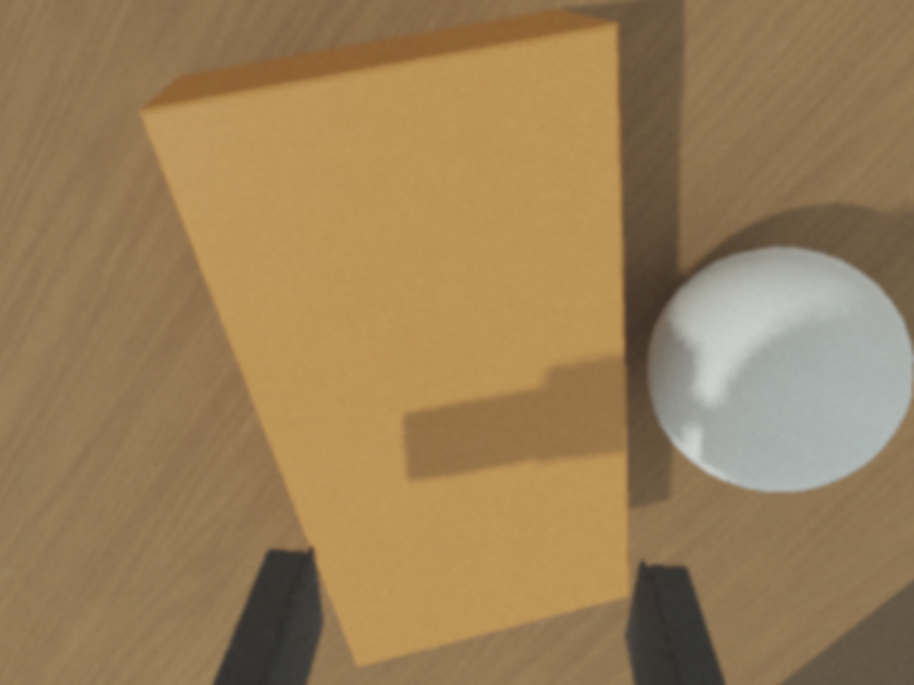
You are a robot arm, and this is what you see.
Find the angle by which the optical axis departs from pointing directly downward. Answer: 31 deg
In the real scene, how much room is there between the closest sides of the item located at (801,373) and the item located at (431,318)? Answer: 12 mm
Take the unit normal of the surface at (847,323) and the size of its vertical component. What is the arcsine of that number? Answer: 40 deg
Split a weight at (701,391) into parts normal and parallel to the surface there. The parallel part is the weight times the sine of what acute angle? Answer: 64 deg
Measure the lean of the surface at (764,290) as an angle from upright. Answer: 13 deg
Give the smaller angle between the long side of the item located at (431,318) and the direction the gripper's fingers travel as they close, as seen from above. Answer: 81 deg
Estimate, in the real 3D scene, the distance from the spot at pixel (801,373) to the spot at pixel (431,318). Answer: 86 mm
